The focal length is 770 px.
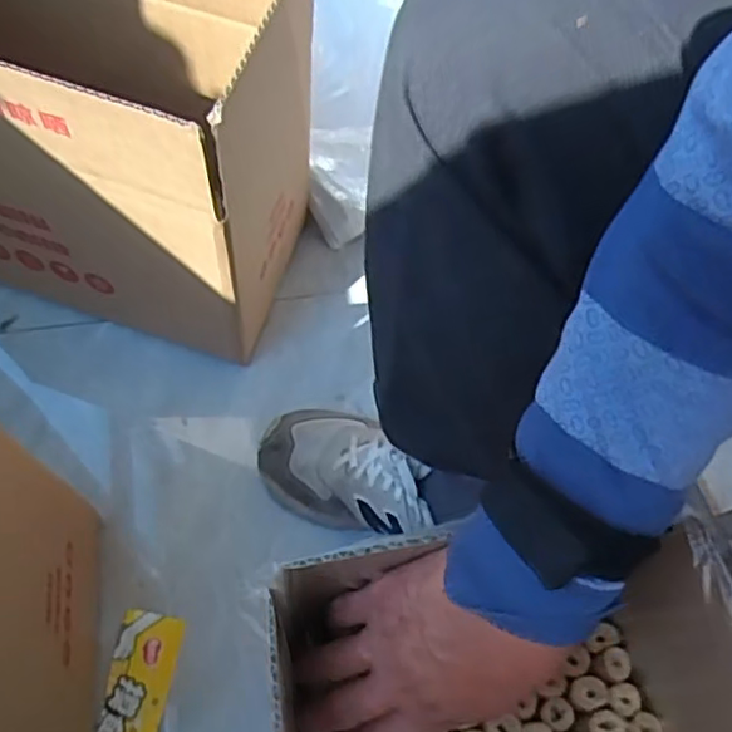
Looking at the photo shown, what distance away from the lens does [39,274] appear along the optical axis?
2.310 feet

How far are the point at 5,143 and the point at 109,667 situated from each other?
0.424 metres

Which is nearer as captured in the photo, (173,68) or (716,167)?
(716,167)

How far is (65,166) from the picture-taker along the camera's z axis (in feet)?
1.750

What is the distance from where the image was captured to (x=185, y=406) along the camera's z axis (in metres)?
0.728

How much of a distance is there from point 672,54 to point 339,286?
0.526 metres

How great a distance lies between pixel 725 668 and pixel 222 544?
1.389ft

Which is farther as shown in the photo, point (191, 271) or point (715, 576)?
point (191, 271)

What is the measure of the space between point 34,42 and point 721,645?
0.690 meters

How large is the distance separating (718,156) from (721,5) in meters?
0.081

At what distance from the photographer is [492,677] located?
346 millimetres

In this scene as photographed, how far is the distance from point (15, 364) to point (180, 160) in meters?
0.359

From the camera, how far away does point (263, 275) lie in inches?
27.35

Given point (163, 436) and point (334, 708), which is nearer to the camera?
point (334, 708)

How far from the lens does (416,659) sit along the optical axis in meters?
0.362

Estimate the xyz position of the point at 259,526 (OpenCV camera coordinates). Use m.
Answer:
(-0.099, 0.146, 0.684)

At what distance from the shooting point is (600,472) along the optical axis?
29.2 centimetres

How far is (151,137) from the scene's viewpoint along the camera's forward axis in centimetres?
47.1

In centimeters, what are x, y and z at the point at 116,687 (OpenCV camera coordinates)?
(-20.9, 26.7, 61.3)

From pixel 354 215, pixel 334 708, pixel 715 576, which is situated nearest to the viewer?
pixel 715 576

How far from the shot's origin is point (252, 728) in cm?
61.4

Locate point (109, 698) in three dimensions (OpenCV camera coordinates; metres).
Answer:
(-0.212, 0.274, 0.608)

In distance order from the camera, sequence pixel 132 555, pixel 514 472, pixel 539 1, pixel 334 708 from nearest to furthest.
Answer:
pixel 539 1, pixel 514 472, pixel 334 708, pixel 132 555
